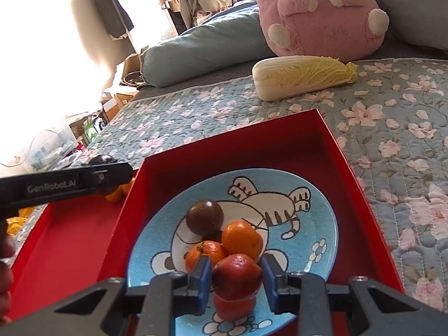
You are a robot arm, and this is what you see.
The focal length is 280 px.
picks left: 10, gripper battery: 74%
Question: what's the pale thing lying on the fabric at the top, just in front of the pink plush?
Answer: It looks like a napa cabbage.

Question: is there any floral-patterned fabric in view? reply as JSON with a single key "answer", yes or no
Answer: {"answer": "yes"}

Question: How far are the dark plum at pixel (204, 216) and the blue cartoon plate at pixel (326, 221) from each other in cm? Roughly is fine.
Answer: About 12 cm apart.

Question: Not the length, the width: how wide is the dark plum at pixel (204, 216) in cm? Roughly is fine.
Answer: roughly 4 cm

Question: What distance separates the blue cartoon plate at pixel (326, 221) from the camera in cm? Roughly is fine.
Answer: 24 cm, roughly.

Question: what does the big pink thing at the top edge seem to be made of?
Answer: soft plush fabric

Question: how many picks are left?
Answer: 10 picks

Question: How far back from the lens is the dark plum at pixel (204, 216) in cm? Roughly is fine.
Answer: 29 cm or so.

